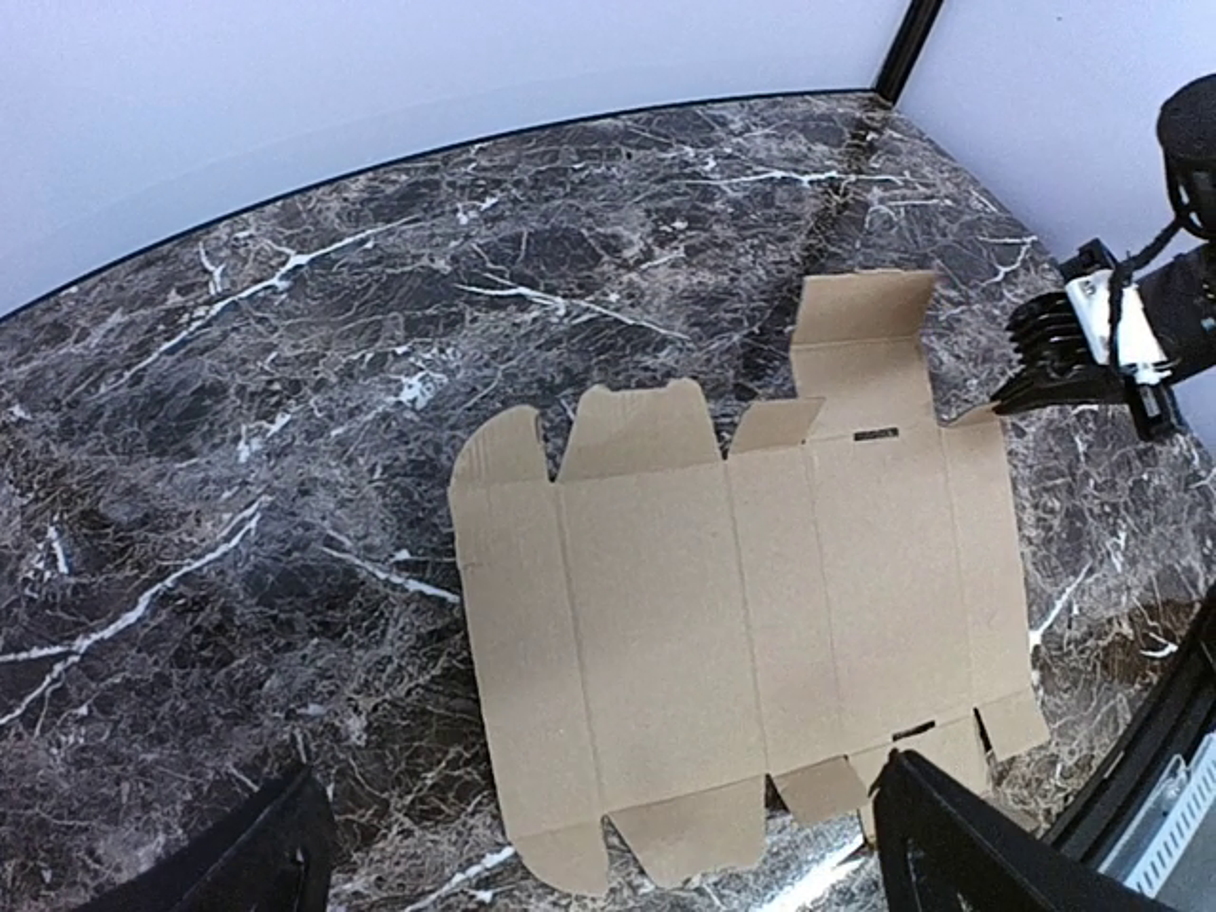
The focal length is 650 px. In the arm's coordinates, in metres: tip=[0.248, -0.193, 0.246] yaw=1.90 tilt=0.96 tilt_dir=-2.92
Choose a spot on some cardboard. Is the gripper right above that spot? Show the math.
Cardboard: pixel (698, 626)
Spot straight below the gripper: (539, 806)
Offset right in the picture: about 0.082 m
Offset up in the picture: about 0.091 m
Picture right, in the arm's axes = (cos(yaw), sin(yaw)) = (cos(1.90), sin(1.90)) = (-0.323, 0.946)
Picture up, in the arm's axes = (-sin(yaw), cos(yaw)) = (-0.946, -0.323)
Move = offset right * picture right + offset up * picture up = 0.082 * (-0.323, 0.946) + 0.091 * (-0.946, -0.323) = (-0.113, 0.048) m
New position = tip + move = (0.248, -0.193) + (-0.113, 0.048) = (0.135, -0.145) m
Distance to move = sqrt((-0.113)^2 + 0.048^2) = 0.123 m
Lined up (within 0.02 m)? 0.123 >= 0.02, so no
